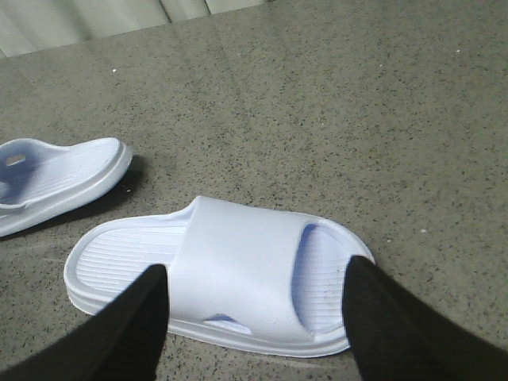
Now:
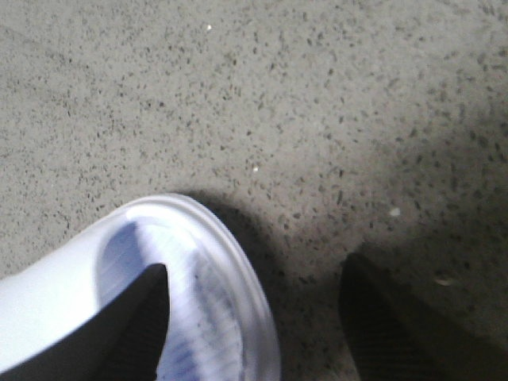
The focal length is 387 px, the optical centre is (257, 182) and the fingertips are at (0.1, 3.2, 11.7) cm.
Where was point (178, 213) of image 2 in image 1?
[349, 235]
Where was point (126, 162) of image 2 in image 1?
[309, 193]
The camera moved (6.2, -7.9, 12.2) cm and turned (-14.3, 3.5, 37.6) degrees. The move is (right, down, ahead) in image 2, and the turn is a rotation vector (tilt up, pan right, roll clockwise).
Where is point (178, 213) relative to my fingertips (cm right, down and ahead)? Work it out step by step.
In image 1: (349, 235)
Lens distortion: small
Corrected for the turn = (349, 235) rotated by (14.3, -3.5, -37.6) degrees = (309, 85)
Shift in x = 309 - 178 = 131 px
Pixels from centre = 309 - 257 = 52 px
Depth = (focal length × move right - pixels from centre × move ahead) / shift = (387 × 6.2 - 52 × 12.2) / 131 = (2399.4 - 634.4) / 131 = 1765 / 131 = 13.5 cm
Right of the camera = (x - centre x) × depth / focal length = (178 - 257) × 13.5 / 387 = -2.8 cm
Down from the camera = (y - centre y) × depth / focal length = (213 - 182) × 13.5 / 387 = 1.1 cm
From the fingertips = (right, down, depth) - fingertips = (-2.8, 1.1, 13.5) - (0.1, 3.2, 11.7) = (-2.9, -2.1, 1.8) cm
Between the fingers? no
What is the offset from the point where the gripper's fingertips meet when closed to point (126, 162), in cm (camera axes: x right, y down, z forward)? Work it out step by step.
In image 1: (309, 193)
Lens distortion: small
Corrected for the turn = (309, 193) rotated by (14.3, -3.5, -37.6) degrees = (252, 74)
Shift in x = 252 - 126 = 126 px
Pixels from centre = 252 - 257 = -5 px
Depth = (focal length × move right - pixels from centre × move ahead) / shift = (387 × 6.2 - (-5) × 12.2) / 126 = (2399.4 - (-61)) / 126 = 2460.4 / 126 = 19.5 cm
Right of the camera = (x - centre x) × depth / focal length = (126 - 257) × 19.5 / 387 = -6.6 cm
Down from the camera = (y - centre y) × depth / focal length = (162 - 182) × 19.5 / 387 = -1.0 cm
From the fingertips = (right, down, depth) - fingertips = (-6.6, -1.0, 19.5) - (0.1, 3.2, 11.7) = (-6.7, -4.2, 7.8) cm
Between the fingers? no
